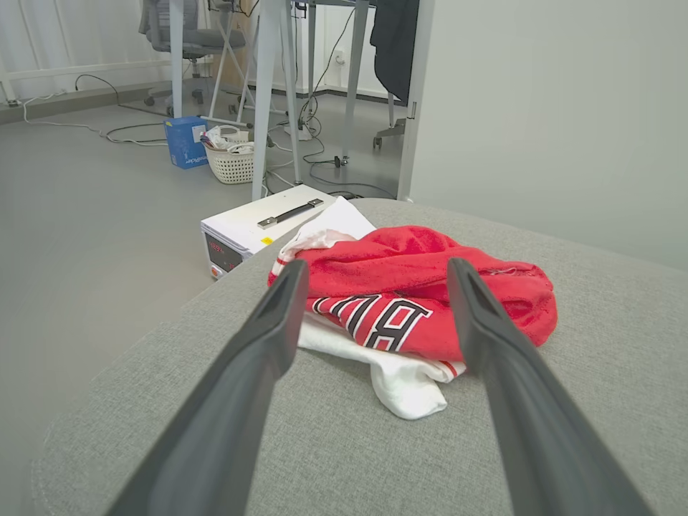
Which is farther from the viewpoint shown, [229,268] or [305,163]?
[305,163]

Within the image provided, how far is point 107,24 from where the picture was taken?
237.8 cm

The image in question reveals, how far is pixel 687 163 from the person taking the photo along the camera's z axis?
49.0 cm

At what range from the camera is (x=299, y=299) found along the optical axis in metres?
0.094

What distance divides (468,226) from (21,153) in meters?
2.200

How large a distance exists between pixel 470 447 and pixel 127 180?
5.443 feet

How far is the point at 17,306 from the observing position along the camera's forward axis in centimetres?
85.2

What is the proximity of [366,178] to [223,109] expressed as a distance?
4.593ft

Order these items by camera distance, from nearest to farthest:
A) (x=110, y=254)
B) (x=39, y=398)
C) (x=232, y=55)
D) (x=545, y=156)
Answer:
(x=545, y=156) < (x=39, y=398) < (x=110, y=254) < (x=232, y=55)

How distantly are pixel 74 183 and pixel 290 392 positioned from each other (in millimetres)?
1641

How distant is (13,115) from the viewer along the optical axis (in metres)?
2.089

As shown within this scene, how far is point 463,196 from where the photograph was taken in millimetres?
726

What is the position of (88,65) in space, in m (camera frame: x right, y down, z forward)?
(-1.750, -1.319, 2.374)

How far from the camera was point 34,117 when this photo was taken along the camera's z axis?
2213 mm

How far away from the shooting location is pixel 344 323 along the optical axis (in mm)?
248

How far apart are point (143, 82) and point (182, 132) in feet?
5.753

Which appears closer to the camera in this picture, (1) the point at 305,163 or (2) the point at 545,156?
(2) the point at 545,156

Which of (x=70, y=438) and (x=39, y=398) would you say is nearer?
(x=70, y=438)

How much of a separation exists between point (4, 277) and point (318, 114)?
6.662 ft

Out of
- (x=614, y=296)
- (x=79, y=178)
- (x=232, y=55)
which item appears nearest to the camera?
(x=614, y=296)

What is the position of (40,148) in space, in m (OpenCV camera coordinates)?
(-1.550, -0.559, 1.793)

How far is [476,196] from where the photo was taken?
0.709 m

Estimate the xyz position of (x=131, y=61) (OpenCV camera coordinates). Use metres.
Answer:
(-1.594, -1.473, 2.606)
